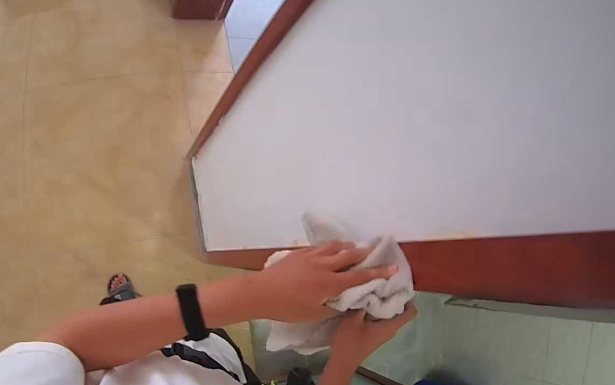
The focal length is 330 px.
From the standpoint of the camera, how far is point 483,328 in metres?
1.918

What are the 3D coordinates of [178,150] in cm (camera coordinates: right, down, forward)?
(-56.3, -19.6, 139.3)

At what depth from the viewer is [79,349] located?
0.861ft

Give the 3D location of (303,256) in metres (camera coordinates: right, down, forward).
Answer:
(-0.004, 0.076, 0.395)

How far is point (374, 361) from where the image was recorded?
5.375 feet

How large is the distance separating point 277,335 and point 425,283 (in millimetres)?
255

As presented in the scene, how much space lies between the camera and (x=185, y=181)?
136.5 cm

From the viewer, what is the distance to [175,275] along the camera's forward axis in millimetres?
1233

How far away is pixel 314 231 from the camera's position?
1.652 ft

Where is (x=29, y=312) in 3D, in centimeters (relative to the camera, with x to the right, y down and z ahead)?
(-115.6, 47.7, 95.8)

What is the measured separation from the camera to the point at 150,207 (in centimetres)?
128.3

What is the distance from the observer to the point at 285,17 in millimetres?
554

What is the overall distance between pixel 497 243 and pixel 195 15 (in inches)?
64.57

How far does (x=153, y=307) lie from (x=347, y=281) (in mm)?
219

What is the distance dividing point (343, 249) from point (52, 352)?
13.74 inches

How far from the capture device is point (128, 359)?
11.63 inches

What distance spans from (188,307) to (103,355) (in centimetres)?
11.4
